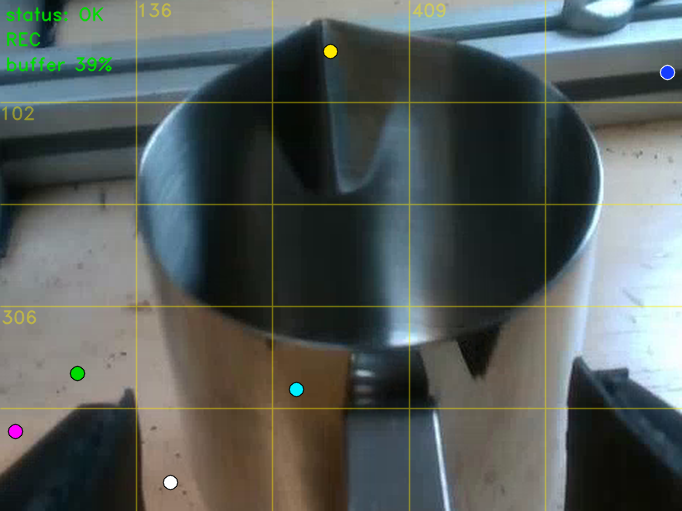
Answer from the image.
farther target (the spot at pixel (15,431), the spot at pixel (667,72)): The spot at pixel (667,72)
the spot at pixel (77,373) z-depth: 23.0 centimetres
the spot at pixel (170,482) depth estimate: 20.6 centimetres
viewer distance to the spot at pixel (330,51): 16.8 centimetres
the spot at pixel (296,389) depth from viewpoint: 12.5 centimetres
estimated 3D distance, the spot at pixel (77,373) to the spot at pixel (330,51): 11.4 centimetres
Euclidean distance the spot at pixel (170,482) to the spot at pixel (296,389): 9.4 centimetres
